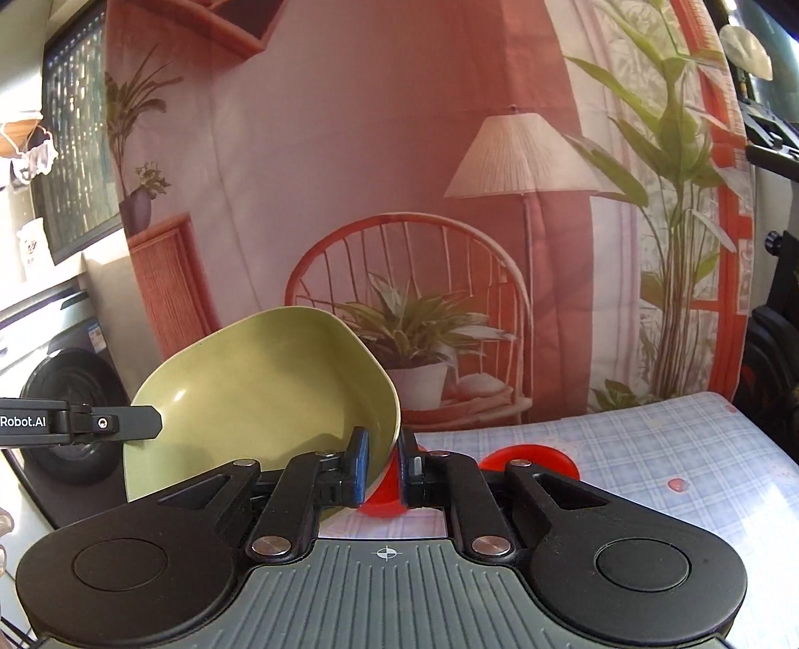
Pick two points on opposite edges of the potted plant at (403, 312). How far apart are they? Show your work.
Physical span ≈ 20.3 cm
Opposite edges: (369, 276), (452, 365)
Apparent span = √((452 - 369)² + (365 - 276)²) = 122 px
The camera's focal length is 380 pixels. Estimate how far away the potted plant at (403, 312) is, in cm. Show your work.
Distance = focal length · physical span / apparent span = 380 · 20.3 / 122 = 63.2 cm
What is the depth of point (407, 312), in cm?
59.8
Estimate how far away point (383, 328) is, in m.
0.615
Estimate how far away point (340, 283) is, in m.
0.593
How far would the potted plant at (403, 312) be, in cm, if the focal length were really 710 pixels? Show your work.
Distance = focal length · physical span / apparent span = 710 · 20.3 / 122 = 118.1 cm
